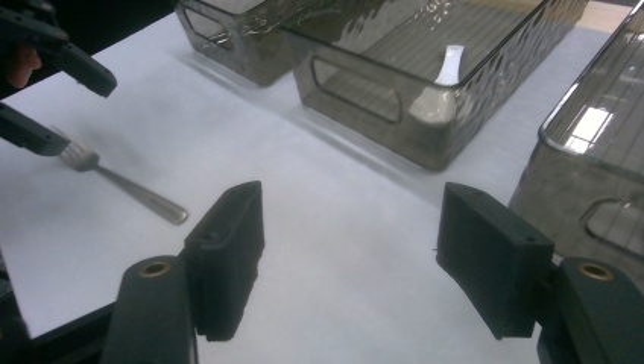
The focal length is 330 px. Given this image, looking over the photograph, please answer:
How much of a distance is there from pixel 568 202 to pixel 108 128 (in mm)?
392

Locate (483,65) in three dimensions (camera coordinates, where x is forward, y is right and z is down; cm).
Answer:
(19.2, 9.5, -6.8)

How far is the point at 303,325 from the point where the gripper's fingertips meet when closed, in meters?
0.112

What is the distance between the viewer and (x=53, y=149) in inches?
8.73

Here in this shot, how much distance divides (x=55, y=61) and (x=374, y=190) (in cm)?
26.0

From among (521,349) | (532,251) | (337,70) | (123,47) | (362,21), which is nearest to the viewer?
(532,251)

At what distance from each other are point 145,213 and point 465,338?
243 millimetres

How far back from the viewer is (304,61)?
0.858ft

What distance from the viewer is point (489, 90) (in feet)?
0.730

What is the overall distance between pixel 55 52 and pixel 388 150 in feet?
0.852

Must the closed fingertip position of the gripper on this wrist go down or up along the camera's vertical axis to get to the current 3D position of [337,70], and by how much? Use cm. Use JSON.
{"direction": "up", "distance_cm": 8.8}

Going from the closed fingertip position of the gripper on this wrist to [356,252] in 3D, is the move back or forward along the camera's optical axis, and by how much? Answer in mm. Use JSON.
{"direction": "forward", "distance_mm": 102}

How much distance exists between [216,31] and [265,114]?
10.2 centimetres

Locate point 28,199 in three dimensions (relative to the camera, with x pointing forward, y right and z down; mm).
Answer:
(295, -264, 15)

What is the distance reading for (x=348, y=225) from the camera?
22.7cm

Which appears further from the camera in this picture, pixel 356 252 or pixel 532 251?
pixel 356 252

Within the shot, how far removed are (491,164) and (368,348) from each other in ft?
0.505

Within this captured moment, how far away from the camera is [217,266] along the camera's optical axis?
0.067 m

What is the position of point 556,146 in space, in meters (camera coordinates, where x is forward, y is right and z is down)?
(0.145, 0.104, -0.016)

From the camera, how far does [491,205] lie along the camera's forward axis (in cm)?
8.3

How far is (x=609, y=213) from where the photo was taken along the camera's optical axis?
5.82 inches

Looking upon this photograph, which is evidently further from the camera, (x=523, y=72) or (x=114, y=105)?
(x=114, y=105)

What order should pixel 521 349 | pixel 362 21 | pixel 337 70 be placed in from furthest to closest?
1. pixel 362 21
2. pixel 337 70
3. pixel 521 349

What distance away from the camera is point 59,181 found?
30.3cm

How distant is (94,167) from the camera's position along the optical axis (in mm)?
306

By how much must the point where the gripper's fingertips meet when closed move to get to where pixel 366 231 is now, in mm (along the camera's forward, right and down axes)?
(110, 22, 26)
